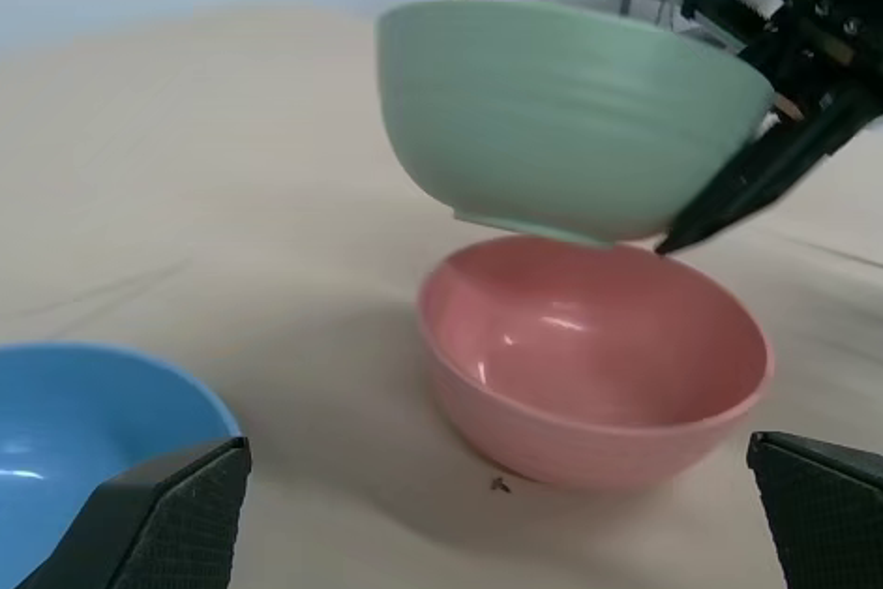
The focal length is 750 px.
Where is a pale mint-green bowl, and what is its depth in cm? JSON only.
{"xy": [555, 120], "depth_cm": 20.1}
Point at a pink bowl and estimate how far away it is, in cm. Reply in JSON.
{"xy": [593, 368], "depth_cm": 31.7}
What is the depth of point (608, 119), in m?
0.199
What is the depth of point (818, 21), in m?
0.213
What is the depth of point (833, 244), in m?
0.497
